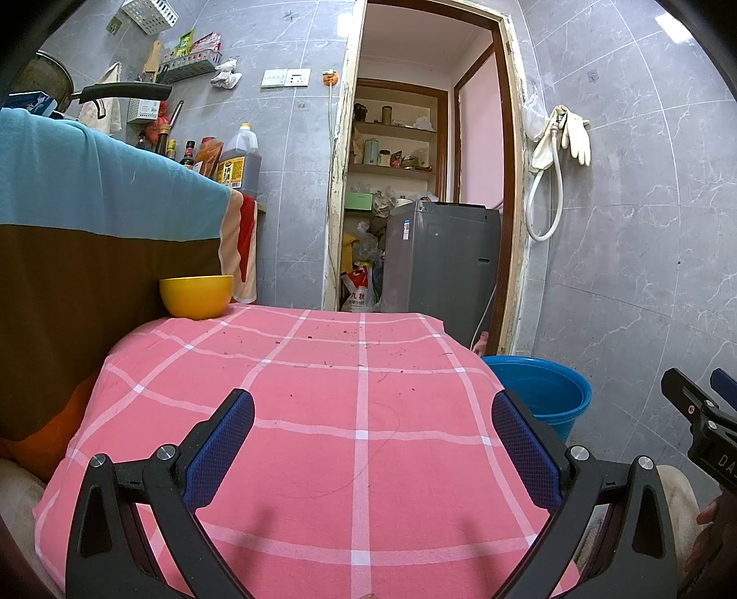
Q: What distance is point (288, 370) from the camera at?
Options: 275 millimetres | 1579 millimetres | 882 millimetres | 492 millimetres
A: 275 millimetres
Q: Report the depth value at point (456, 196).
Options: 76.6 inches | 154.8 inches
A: 76.6 inches
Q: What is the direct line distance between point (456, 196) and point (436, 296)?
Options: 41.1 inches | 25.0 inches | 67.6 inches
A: 41.1 inches
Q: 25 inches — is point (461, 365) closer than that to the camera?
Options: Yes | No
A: Yes
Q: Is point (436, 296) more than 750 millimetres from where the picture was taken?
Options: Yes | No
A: Yes
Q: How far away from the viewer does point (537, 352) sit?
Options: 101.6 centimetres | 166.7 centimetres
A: 101.6 centimetres
